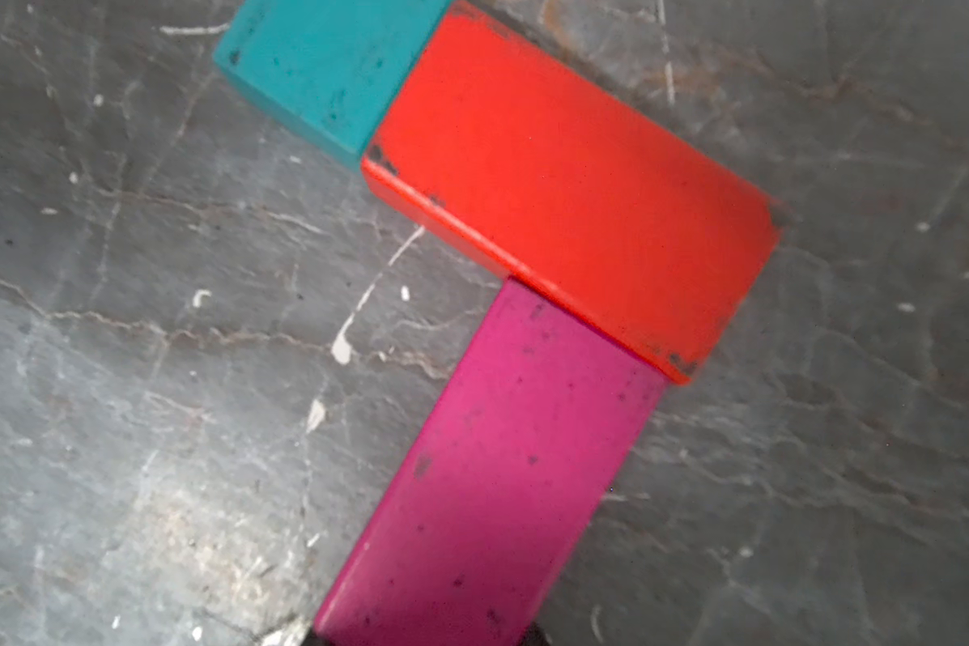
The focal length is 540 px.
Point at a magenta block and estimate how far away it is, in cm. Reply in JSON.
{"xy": [497, 490], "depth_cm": 8.3}
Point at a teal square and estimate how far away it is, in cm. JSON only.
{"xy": [333, 22], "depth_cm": 8.5}
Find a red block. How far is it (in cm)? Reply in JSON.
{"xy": [572, 188], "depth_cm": 8.1}
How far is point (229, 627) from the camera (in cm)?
10.1
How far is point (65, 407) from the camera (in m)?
0.103
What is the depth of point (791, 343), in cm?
9.4
